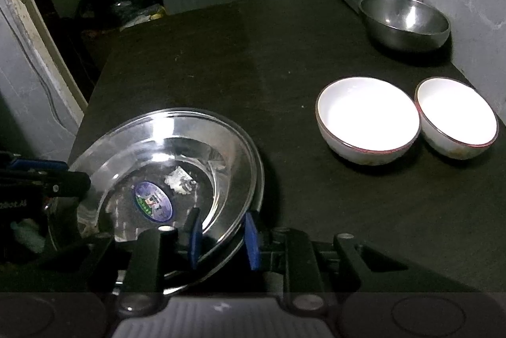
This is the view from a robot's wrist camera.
Operator: Imagine arms parked at each side of the frame. Which arm, right or left, would need to stretch less to reach the white bowl at (367, 120)?
Robot: right
Operator: Should a rope on the white bowl at (367, 120) be pulled rightwards to centre it in the frame?
Robot: no
